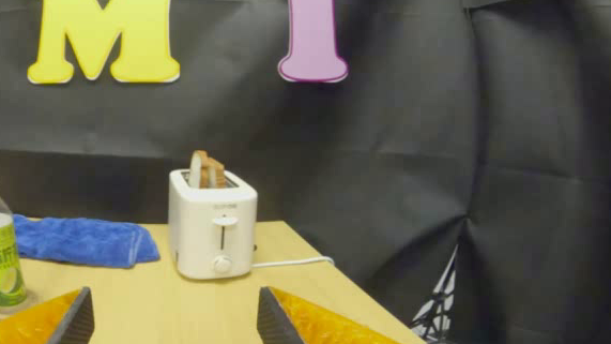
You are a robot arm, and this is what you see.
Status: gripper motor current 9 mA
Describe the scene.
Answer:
A white toaster with bread sticking out of its top sits on a light wooden table, with a blue towel and a partly visible bottle to its left. Behind the table hangs a black backdrop with large yellow and purple letters. The orange and black gripper fingers show at the bottom of the photo.
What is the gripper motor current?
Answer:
The gripper motor current is 9 mA.
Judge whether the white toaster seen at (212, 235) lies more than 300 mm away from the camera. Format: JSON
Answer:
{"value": true}
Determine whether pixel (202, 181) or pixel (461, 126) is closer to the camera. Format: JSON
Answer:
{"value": "pixel (202, 181)"}
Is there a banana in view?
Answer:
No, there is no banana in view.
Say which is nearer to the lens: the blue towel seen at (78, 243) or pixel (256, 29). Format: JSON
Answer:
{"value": "blue towel seen at (78, 243)"}
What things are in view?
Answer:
I can see a white toaster with bread in it, a blue towel, part of a bottle, a light wooden table, a yellow letter and a purple letter on a black backdrop, and the orange and black gripper fingers.
